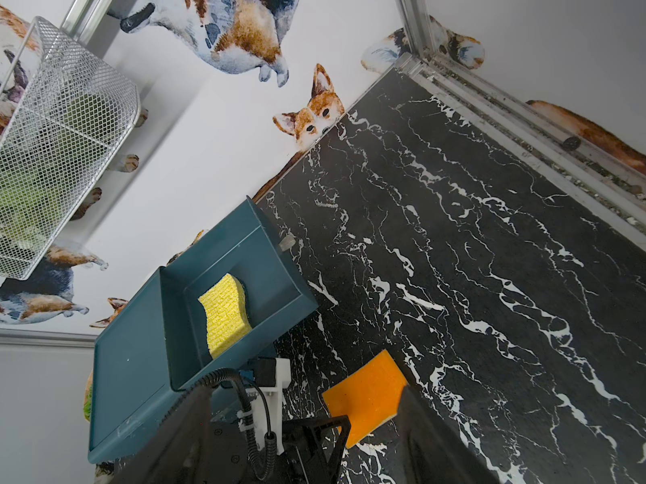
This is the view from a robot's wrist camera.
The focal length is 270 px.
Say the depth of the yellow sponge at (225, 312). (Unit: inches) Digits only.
15.0
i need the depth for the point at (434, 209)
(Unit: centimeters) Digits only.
44.6
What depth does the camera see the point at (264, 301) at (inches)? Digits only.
15.4
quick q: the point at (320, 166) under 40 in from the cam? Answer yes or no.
Yes
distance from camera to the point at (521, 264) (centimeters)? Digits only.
36.4
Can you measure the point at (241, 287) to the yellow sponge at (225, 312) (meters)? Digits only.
0.041
